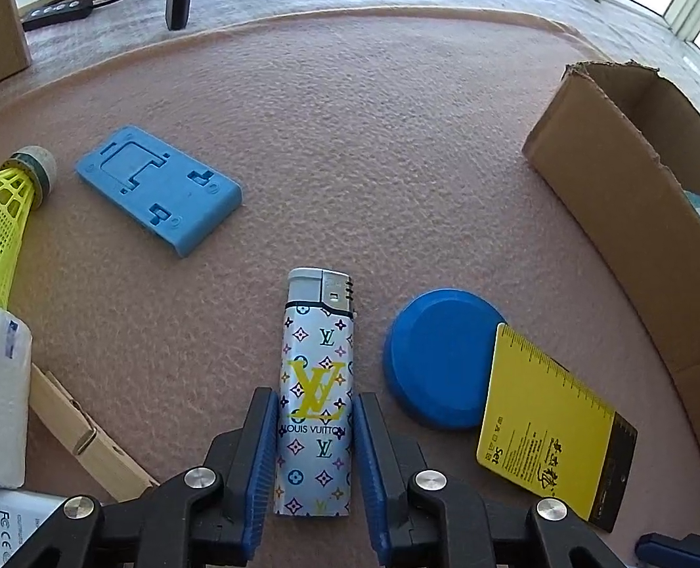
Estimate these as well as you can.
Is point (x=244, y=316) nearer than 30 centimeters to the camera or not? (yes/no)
yes

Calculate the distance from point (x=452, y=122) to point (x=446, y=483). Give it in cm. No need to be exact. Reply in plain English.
The real-world distance between point (x=452, y=122) and point (x=446, y=483) is approximately 19 centimeters.

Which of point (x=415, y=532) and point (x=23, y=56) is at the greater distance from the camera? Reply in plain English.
Given point (x=415, y=532) and point (x=23, y=56), the farther one from the lens is point (x=23, y=56).

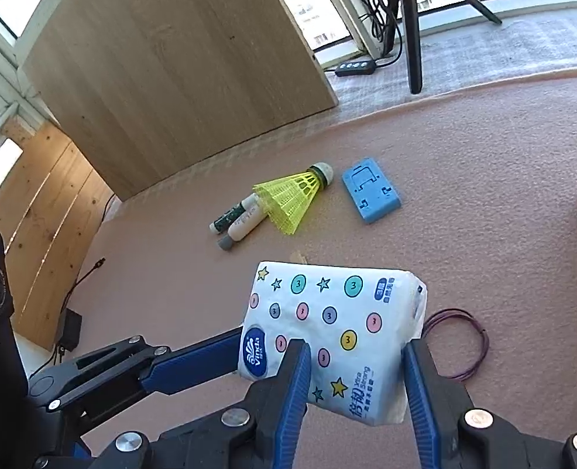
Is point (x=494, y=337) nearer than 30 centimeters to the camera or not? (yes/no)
yes

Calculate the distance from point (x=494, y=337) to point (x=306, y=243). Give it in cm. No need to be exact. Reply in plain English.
The real-world distance between point (x=494, y=337) and point (x=306, y=243) is approximately 20 centimeters.

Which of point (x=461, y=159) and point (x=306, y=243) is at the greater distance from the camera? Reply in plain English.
Given point (x=461, y=159) and point (x=306, y=243), the farther one from the lens is point (x=306, y=243).

